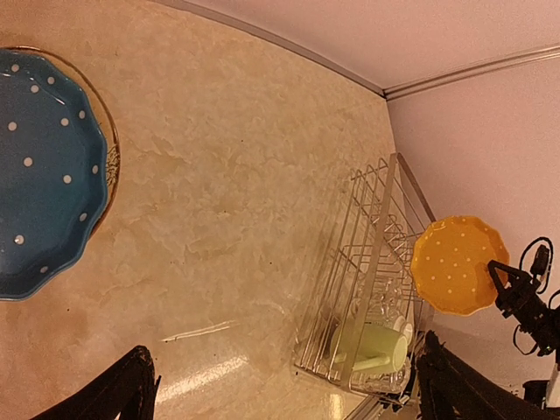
Compared with the spot now at the image centre, does the mug @ (383,347) slip out of the picture earlier or later when the camera turns right?
Later

After the wrist spins the camera 360 degrees about its viewing axis, where does the mug @ (383,347) appear, right or left?
Right

